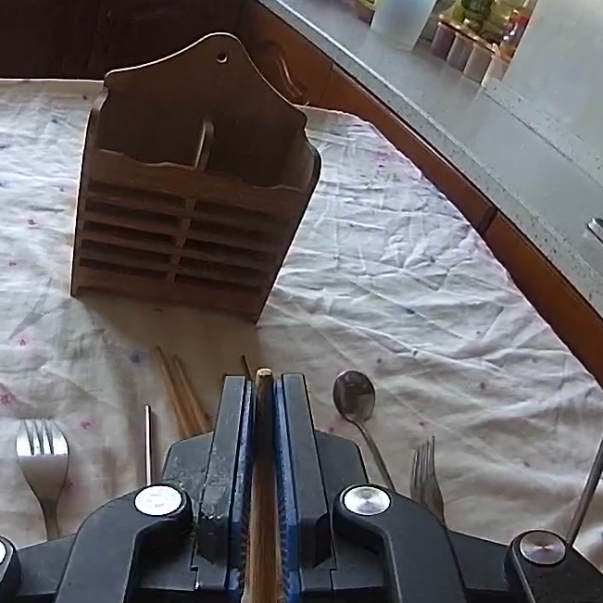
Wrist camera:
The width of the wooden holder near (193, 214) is 0.145 meters.
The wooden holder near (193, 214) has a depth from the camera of 0.363 meters.
